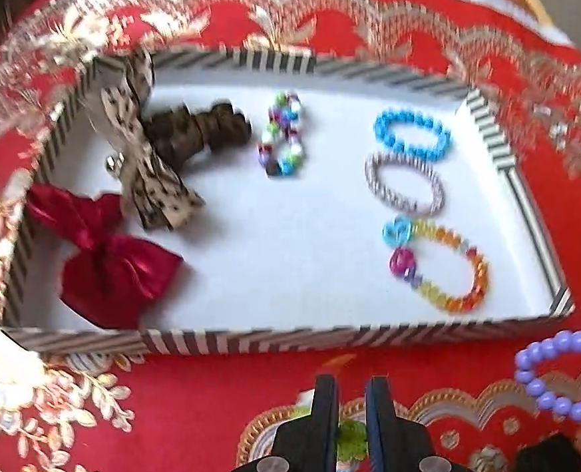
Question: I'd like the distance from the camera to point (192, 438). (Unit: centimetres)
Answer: 18.4 centimetres.

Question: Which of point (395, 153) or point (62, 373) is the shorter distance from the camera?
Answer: Point (62, 373).

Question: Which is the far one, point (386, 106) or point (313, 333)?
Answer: Point (386, 106).

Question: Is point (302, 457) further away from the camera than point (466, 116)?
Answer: No.

